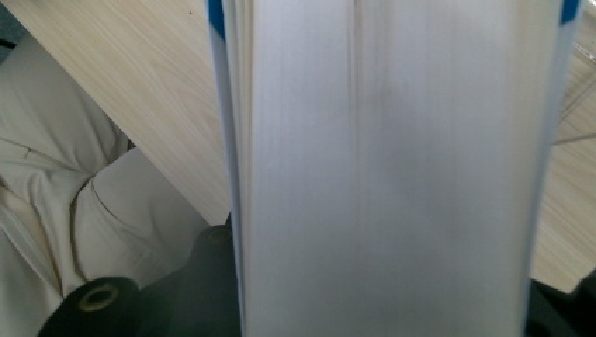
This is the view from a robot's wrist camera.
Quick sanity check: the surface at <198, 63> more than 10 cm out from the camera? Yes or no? Yes.
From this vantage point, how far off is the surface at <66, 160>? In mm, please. 419
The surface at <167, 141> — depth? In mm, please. 307
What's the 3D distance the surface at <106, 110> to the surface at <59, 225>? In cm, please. 15.7
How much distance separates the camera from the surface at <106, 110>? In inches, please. 12.5
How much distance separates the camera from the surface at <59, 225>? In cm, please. 35.9
